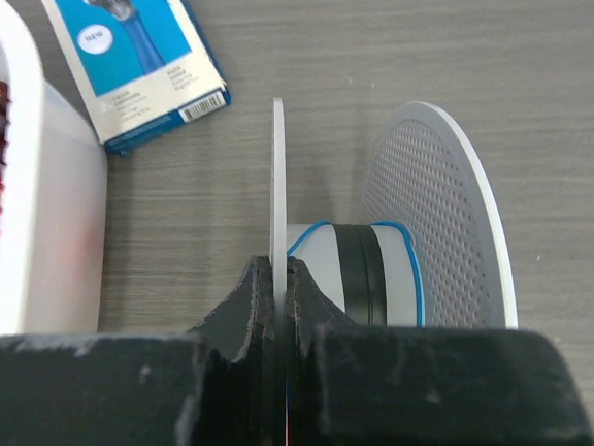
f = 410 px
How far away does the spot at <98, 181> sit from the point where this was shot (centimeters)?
32.2 centimeters
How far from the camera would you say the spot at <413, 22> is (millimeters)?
368 millimeters
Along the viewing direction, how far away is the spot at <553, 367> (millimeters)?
34 millimeters
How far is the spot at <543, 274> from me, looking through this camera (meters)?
0.326 meters
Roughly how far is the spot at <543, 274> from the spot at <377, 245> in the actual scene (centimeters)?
21.7 centimeters
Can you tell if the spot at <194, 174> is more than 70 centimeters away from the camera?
no
